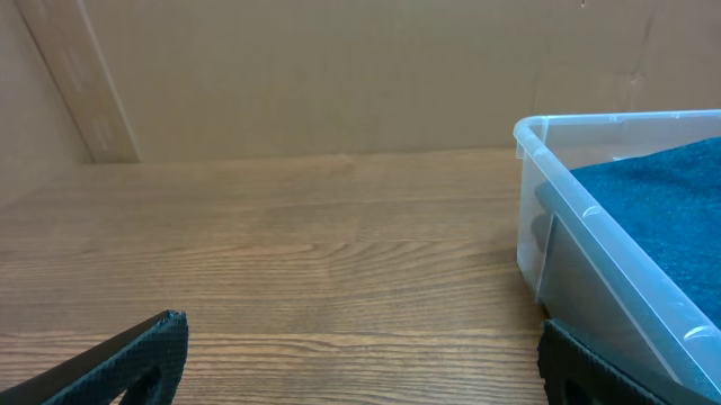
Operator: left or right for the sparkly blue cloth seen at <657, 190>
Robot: Right, that's it.
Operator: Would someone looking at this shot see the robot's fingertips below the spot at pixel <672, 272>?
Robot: Yes.
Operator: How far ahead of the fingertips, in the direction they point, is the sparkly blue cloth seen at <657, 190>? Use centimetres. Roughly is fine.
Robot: Close to 16 centimetres.
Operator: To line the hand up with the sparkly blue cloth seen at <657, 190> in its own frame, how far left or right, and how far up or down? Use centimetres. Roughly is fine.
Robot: Shift 20 centimetres right and 3 centimetres down.
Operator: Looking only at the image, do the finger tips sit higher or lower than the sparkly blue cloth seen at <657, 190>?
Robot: The finger tips are lower in the image.
